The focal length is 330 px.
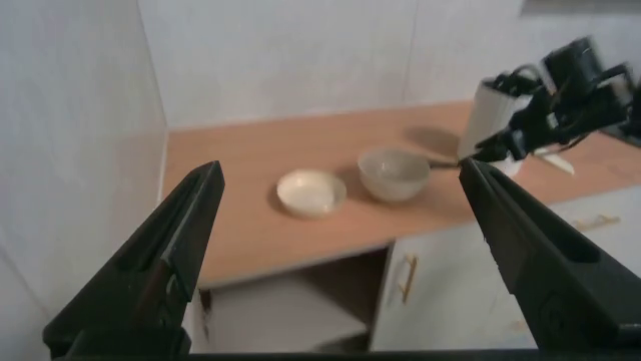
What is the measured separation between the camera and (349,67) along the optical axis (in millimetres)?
1064

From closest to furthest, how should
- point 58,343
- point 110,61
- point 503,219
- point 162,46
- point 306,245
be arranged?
point 58,343 → point 503,219 → point 110,61 → point 306,245 → point 162,46

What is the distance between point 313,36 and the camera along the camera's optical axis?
966 millimetres

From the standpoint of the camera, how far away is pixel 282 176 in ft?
2.484

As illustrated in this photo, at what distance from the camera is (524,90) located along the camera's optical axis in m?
0.666

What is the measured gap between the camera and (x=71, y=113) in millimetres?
290

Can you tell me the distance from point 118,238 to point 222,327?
0.545m

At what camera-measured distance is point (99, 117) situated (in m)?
0.360

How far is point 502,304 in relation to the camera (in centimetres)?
110.8

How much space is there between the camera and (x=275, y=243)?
56.5cm

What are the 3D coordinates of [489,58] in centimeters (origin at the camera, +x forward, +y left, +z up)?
(124.5, -66.5, 49.0)

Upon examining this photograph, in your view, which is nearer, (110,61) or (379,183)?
(110,61)

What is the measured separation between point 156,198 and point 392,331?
0.715 metres

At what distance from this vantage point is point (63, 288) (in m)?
0.232

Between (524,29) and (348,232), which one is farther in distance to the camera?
(524,29)

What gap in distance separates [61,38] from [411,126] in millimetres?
946

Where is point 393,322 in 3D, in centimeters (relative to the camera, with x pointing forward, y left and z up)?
(88.2, -20.4, -37.9)

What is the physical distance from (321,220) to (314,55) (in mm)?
600

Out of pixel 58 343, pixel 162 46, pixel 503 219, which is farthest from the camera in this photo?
pixel 162 46

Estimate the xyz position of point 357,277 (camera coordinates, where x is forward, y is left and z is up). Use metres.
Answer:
(0.973, -0.115, -0.280)

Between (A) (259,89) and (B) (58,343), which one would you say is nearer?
(B) (58,343)

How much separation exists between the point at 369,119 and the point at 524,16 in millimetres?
726

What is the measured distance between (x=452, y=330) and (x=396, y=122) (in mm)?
727
